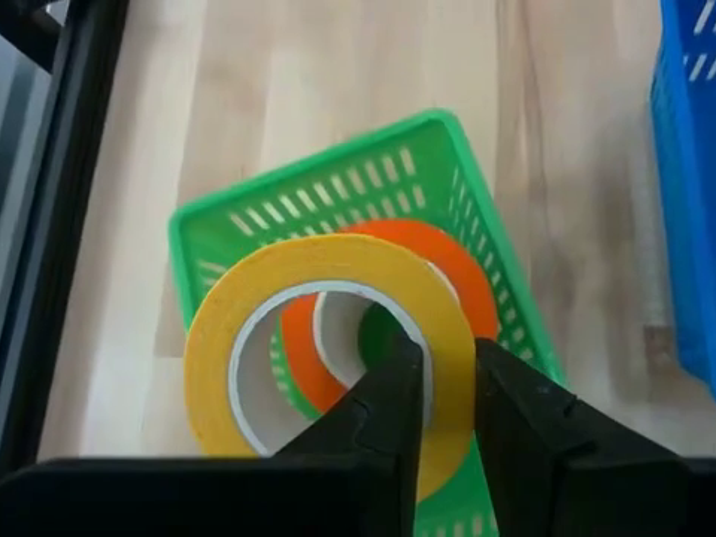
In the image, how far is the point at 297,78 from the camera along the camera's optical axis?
0.253 m

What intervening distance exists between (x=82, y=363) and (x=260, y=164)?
0.419 feet

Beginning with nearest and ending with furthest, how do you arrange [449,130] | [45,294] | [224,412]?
[224,412] → [449,130] → [45,294]

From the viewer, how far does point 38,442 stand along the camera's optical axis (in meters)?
0.236

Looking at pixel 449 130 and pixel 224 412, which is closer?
pixel 224 412

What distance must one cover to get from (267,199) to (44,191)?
14.3 centimetres

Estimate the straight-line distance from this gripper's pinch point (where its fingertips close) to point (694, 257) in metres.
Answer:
0.090

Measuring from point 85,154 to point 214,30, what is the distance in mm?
96

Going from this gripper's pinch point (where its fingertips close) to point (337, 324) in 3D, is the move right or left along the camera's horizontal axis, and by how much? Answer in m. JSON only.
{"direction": "left", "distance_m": 0.025}

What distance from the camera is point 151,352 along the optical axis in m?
0.235

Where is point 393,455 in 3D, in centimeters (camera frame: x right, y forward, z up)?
(0.4, 6.0, -2.3)

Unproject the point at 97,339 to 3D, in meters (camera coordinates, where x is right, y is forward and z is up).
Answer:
(-0.125, 0.243, -0.034)

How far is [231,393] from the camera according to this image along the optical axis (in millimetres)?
107

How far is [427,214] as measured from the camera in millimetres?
193

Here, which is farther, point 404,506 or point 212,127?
point 212,127

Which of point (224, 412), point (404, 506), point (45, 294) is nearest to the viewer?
point (404, 506)

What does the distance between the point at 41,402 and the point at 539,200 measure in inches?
9.75

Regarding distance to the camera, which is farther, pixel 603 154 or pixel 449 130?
pixel 603 154

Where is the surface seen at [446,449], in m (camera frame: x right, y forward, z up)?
(0.018, 0.096, -0.037)

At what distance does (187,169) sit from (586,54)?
204 mm

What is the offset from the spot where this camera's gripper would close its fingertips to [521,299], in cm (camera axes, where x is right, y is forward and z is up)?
(2.9, 3.5, 1.1)

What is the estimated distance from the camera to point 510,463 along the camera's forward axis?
0.075 metres

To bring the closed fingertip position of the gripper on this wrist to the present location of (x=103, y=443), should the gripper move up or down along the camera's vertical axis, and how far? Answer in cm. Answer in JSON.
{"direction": "down", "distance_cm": 6.0}

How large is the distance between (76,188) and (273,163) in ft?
0.339

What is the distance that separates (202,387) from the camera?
108 millimetres

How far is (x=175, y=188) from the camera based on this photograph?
10.00 inches

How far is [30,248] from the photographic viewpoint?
24.4 centimetres
